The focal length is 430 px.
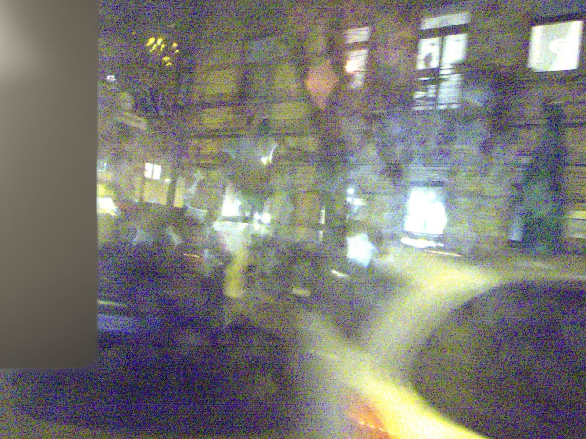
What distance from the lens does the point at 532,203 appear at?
8400 mm

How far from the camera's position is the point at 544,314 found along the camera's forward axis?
1.33 meters

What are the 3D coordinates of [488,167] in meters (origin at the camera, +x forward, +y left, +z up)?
(10.58, -4.48, 1.14)

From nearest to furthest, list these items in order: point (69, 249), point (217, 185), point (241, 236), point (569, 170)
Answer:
1. point (69, 249)
2. point (241, 236)
3. point (569, 170)
4. point (217, 185)

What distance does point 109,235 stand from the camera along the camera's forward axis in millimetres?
3103

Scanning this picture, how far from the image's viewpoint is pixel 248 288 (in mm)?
8773

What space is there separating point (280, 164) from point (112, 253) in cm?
1024

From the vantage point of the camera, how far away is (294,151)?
9.16m

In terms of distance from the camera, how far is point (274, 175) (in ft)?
43.1

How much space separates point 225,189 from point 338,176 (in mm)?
6004

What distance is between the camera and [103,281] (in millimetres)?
3015

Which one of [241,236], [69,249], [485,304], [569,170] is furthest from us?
[569,170]

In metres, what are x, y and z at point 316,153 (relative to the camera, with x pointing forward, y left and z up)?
(9.14, -0.47, 1.30)

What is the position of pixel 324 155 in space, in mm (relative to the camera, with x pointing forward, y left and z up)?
(9047, -622, 1250)

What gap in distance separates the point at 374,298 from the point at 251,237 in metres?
6.97

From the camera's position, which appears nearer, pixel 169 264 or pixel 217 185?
pixel 169 264

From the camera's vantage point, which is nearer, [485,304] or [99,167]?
[485,304]

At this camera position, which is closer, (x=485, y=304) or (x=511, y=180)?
(x=485, y=304)

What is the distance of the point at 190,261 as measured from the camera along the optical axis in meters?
3.27

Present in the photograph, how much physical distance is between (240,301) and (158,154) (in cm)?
655

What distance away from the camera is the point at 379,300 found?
83.0 inches

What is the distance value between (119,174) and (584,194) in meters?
10.7

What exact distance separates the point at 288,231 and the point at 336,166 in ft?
13.6
